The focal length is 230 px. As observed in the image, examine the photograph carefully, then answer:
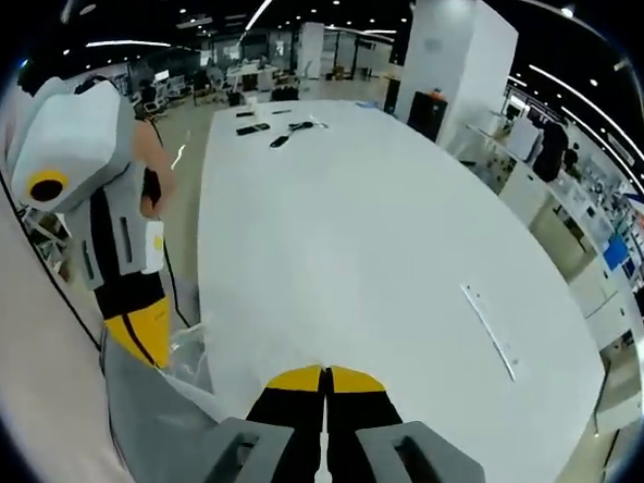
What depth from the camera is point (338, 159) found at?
2.741 ft

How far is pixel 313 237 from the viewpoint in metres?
0.55

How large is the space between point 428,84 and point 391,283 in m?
2.98

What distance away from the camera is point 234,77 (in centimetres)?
400.9

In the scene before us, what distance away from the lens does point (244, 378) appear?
0.32 metres

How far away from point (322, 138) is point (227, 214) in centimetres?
60.6

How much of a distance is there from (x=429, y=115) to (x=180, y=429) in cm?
302.9

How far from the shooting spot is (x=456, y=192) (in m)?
0.79

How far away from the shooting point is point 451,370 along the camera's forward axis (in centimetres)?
34.7

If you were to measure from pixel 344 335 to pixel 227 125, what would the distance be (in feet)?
3.92

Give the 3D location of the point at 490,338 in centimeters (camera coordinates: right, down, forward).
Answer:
(38.8, 21.7, 39.0)

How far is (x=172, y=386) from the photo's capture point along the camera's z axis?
25.1 centimetres

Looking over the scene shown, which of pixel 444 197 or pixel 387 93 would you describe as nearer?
pixel 444 197

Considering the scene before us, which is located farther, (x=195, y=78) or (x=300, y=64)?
(x=300, y=64)

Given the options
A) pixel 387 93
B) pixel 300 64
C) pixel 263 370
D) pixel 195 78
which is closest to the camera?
pixel 263 370

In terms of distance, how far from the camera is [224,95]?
175.40 inches

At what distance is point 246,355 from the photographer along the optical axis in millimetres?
351

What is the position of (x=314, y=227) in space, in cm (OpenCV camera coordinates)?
(-1.8, -3.4, 57.3)

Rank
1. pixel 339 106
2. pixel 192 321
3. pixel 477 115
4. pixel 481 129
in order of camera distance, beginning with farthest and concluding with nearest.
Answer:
pixel 477 115 > pixel 481 129 > pixel 339 106 > pixel 192 321

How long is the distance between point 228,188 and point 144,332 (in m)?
0.63

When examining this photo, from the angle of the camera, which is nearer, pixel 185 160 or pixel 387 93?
pixel 185 160

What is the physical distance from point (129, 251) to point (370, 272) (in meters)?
0.46

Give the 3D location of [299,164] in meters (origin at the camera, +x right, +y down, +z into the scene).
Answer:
(-0.079, -0.274, 0.785)
